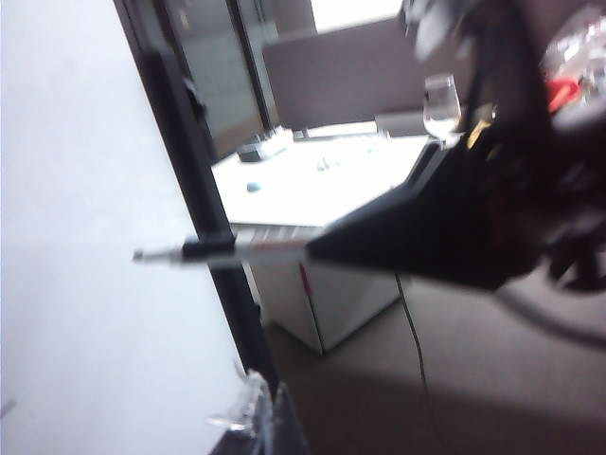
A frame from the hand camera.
Should the hand be moved left or right to match up with the pen at (219,250)?
Left.
Please estimate how far the pen at (219,250) lies ahead of the gripper tips along its pointing axis.
119 millimetres.
